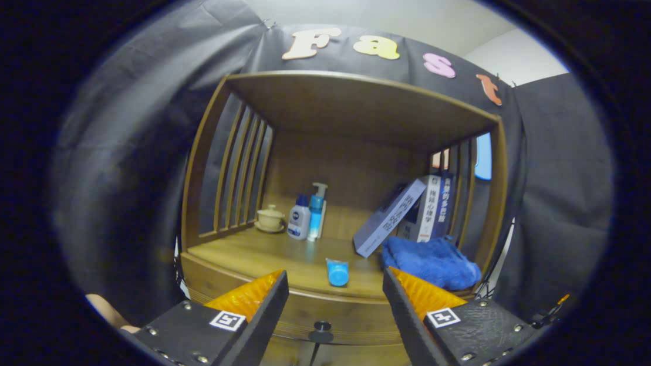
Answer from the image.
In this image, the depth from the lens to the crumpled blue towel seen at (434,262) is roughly 26 cm.
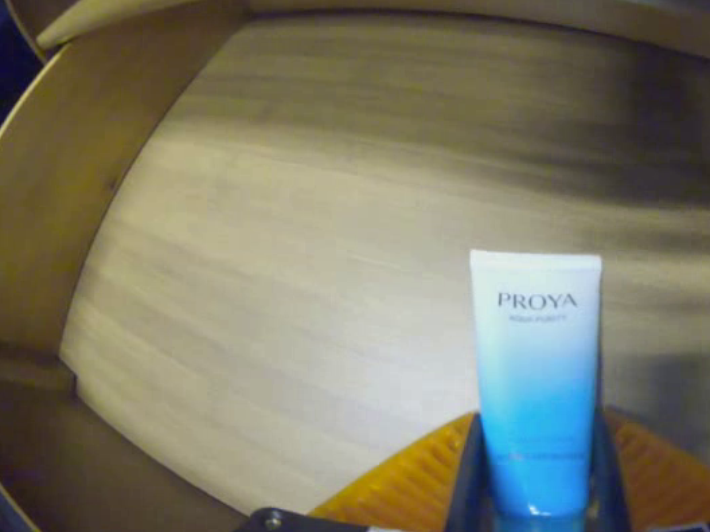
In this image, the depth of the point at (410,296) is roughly 16 cm.
